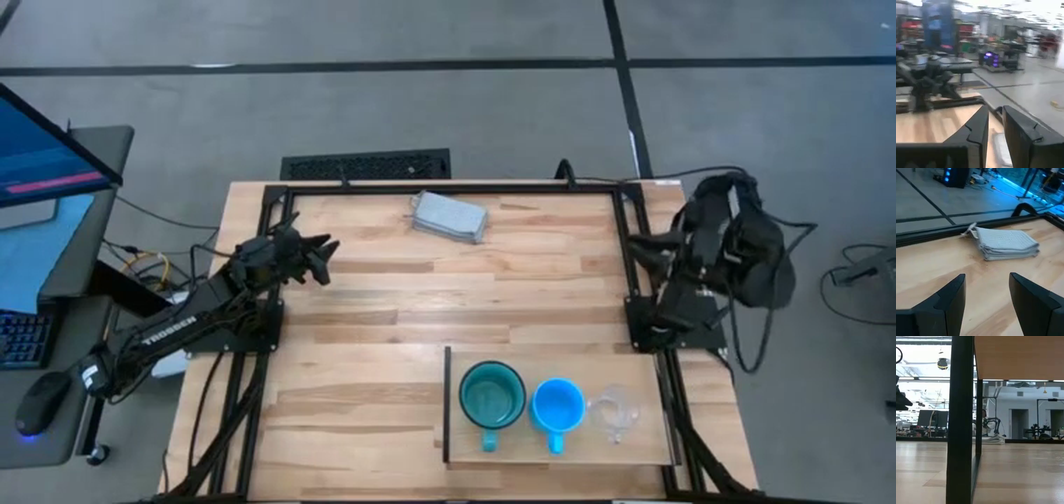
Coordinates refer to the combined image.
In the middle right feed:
the grey folded block seen at (1006, 244) depth value ... 0.40 metres
the surface at (1023, 175) depth value ... 4.72 metres
the surface at (1057, 231) depth value ... 0.66 metres
the surface at (934, 215) depth value ... 2.17 metres
the surface at (908, 291) depth value ... 0.22 metres
